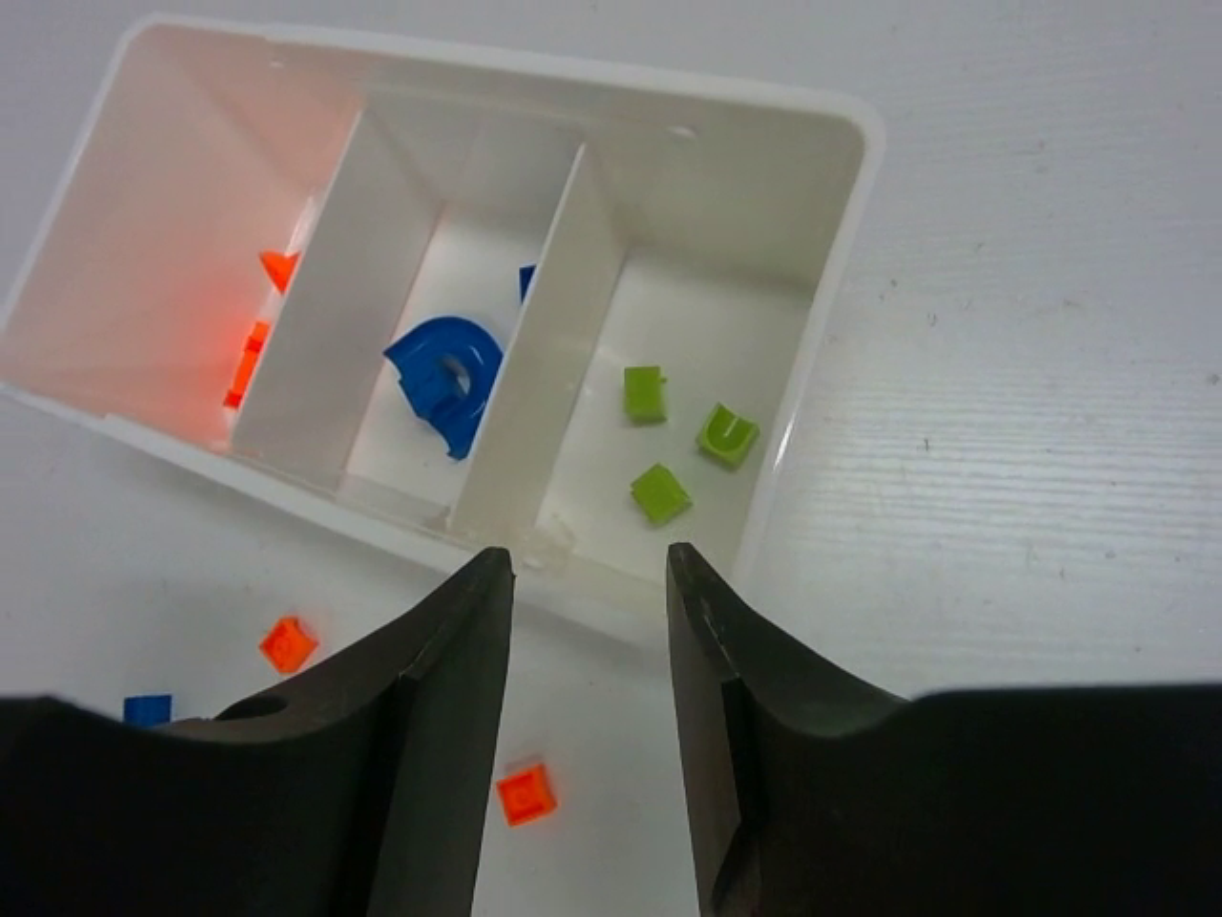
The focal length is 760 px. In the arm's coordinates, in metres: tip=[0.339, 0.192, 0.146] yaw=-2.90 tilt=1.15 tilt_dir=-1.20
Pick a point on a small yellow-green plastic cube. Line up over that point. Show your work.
Small yellow-green plastic cube: at (659, 495)
Going straight down, the gripper lands at: (697, 603)
Error right in the picture ≈ -0.007 m
Error up in the picture ≈ 0.035 m
Picture right, in the arm's axes = (cos(yaw), sin(yaw)) = (cos(-2.90), sin(-2.90)) = (-0.971, -0.239)
Picture up, in the arm's axes = (-sin(yaw), cos(yaw)) = (0.239, -0.971)
Move = error right * picture right + error up * picture up = -0.007 * (-0.971, -0.239) + 0.035 * (0.239, -0.971) = (0.015, -0.032) m
Goal = tip + move = (0.339, 0.192) + (0.015, -0.032) = (0.354, 0.160) m
Length of the move = sqrt(0.015^2 + (-0.032)^2) = 0.035 m
Lined up to begin with (within 0.02 m)? 0.035 >= 0.02, so no
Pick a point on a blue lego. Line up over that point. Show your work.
Blue lego: at (447, 362)
Going straight down, the gripper lands at: (697, 603)
Error right in the picture ≈ -0.089 m
Error up in the picture ≈ 0.093 m
Picture right, in the arm's axes = (cos(yaw), sin(yaw)) = (cos(-2.90), sin(-2.90)) = (-0.971, -0.239)
Picture up, in the arm's axes = (-sin(yaw), cos(yaw)) = (0.239, -0.971)
Move = error right * picture right + error up * picture up = -0.089 * (-0.971, -0.239) + 0.093 * (0.239, -0.971) = (0.109, -0.069) m
Goal = tip + move = (0.339, 0.192) + (0.109, -0.069) = (0.448, 0.123) m
Length of the move = sqrt(0.109^2 + (-0.069)^2) = 0.129 m
Lined up to begin with (within 0.02 m)? 0.129 >= 0.02, so no
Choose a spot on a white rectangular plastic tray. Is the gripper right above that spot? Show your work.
White rectangular plastic tray: at (684, 209)
Going straight down, the gripper lands at: (697, 603)
Error right in the picture ≈ 0.009 m
Error up in the picture ≈ 0.124 m
Picture right, in the arm's axes = (cos(yaw), sin(yaw)) = (cos(-2.90), sin(-2.90)) = (-0.971, -0.239)
Picture up, in the arm's axes = (-sin(yaw), cos(yaw)) = (0.239, -0.971)
Move = error right * picture right + error up * picture up = 0.009 * (-0.971, -0.239) + 0.124 * (0.239, -0.971) = (0.021, -0.123) m
Goal = tip + move = (0.339, 0.192) + (0.021, -0.123) = (0.360, 0.069) m
Length of the move = sqrt(0.021^2 + (-0.123)^2) = 0.125 m
Lined up (within 0.02 m)? 0.125 >= 0.02, so no
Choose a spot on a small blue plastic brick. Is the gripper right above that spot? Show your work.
Small blue plastic brick: at (146, 711)
Going straight down, the gripper lands at: (697, 603)
Error right in the picture ≈ -0.230 m
Error up in the picture ≈ -0.037 m
Picture right, in the arm's axes = (cos(yaw), sin(yaw)) = (cos(-2.90), sin(-2.90)) = (-0.971, -0.239)
Picture up, in the arm's axes = (-sin(yaw), cos(yaw)) = (0.239, -0.971)
Move = error right * picture right + error up * picture up = -0.230 * (-0.971, -0.239) + (-0.037) * (0.239, -0.971) = (0.214, 0.091) m
Goal = tip + move = (0.339, 0.192) + (0.214, 0.091) = (0.553, 0.283) m
Length of the move = sqrt(0.214^2 + 0.091^2) = 0.233 m
Lined up (within 0.02 m)? 0.233 >= 0.02, so no
